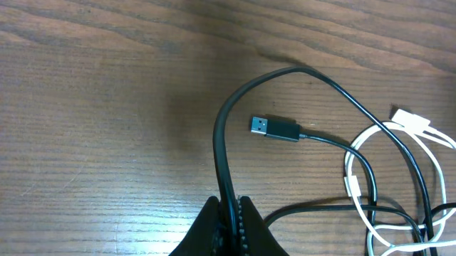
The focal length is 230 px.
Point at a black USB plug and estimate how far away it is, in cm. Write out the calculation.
Pixel: (282, 130)
Edge pixels: (251, 124), (299, 133)
Size in pixels = sqrt((299 - 251)^2 + (133 - 124)^2) = 49 px
True size: about 4.0 cm
Distance from the camera = focal length * true size / size in pixels = 230 * 4.0 / 49 = 18.8 cm
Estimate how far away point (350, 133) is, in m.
0.202
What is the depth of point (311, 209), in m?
0.189
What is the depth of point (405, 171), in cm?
21.0
